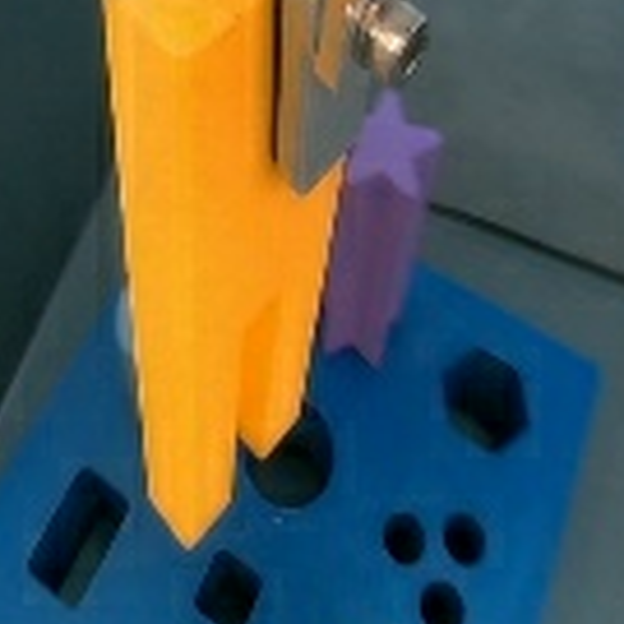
Input: Work out how far the spot at (x=418, y=418) is from the camera's viewpoint. (Unit: centimeters) No need to be exact. Tell me briefly.
Output: The spot at (x=418, y=418) is at a depth of 35 cm.
Input: whats closer to the camera the spot at (x=529, y=348) or the spot at (x=233, y=242)
Answer in a sentence.
Output: For the spot at (x=529, y=348) versus the spot at (x=233, y=242), closer to the camera is the spot at (x=233, y=242).
Input: Depth of the spot at (x=469, y=159) from the viewer? (Unit: centimeters) No need to be exact. Answer in a sentence.
Output: The spot at (x=469, y=159) has a depth from the camera of 45 cm.
Input: What depth does the camera see the spot at (x=90, y=436) at? (Unit: centimeters) No need to be exact. Answer in a sentence.
Output: The picture puts the spot at (x=90, y=436) at a depth of 34 cm.
